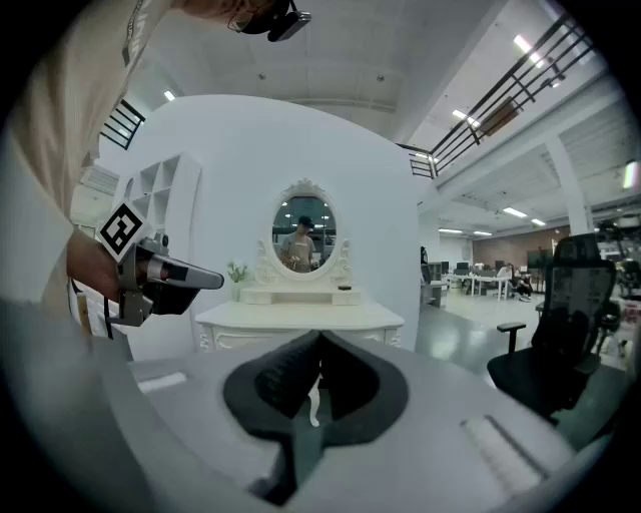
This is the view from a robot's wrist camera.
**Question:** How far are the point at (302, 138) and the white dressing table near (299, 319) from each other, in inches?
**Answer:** Roughly 53.8 inches.

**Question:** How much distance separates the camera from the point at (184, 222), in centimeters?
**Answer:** Roughly 101.6 centimeters.

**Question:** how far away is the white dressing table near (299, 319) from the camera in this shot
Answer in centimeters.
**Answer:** Roughly 67.7 centimeters.

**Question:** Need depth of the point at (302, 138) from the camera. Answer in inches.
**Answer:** Roughly 43.4 inches.

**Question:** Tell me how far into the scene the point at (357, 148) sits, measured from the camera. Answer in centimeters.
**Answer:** Roughly 111.6 centimeters.

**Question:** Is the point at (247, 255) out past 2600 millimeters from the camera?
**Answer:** No.

